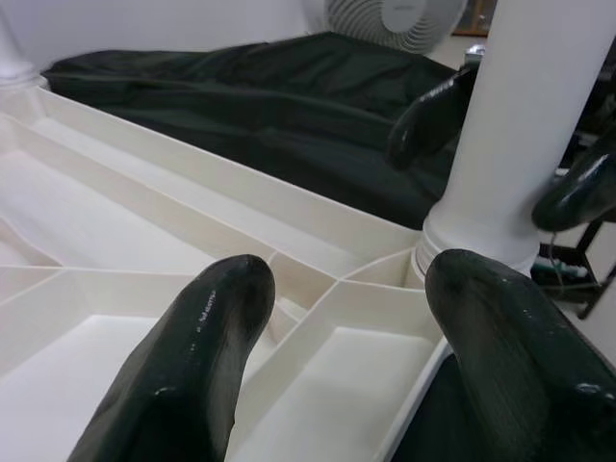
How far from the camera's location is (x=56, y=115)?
38.7 cm

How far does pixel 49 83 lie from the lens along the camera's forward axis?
0.41 metres

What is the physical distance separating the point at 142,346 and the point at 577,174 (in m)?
0.15

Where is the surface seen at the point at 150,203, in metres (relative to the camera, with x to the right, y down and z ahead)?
(-0.108, -0.017, 0.261)

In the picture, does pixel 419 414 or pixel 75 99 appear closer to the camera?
pixel 419 414

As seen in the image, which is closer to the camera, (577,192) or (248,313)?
(248,313)

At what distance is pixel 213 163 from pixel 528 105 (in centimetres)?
20.5

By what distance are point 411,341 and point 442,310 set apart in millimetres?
88

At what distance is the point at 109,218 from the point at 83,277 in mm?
95

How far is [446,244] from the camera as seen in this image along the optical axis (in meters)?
0.20

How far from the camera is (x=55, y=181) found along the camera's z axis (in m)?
0.32

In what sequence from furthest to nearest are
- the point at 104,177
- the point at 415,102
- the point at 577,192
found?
the point at 104,177 > the point at 415,102 > the point at 577,192

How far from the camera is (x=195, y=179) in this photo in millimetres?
306

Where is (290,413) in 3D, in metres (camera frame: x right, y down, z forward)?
(-0.009, 0.073, 0.157)

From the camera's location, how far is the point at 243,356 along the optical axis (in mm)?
83

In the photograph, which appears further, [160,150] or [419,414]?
[160,150]

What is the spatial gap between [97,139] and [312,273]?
0.897 ft

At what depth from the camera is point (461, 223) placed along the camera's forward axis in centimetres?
19.3

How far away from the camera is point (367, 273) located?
19.6 centimetres

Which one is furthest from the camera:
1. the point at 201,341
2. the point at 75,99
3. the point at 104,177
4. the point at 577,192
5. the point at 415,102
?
the point at 75,99

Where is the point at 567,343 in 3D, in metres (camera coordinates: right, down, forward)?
(0.039, 0.017, 0.060)

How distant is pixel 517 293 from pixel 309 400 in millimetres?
115

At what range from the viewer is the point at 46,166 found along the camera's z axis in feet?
1.11
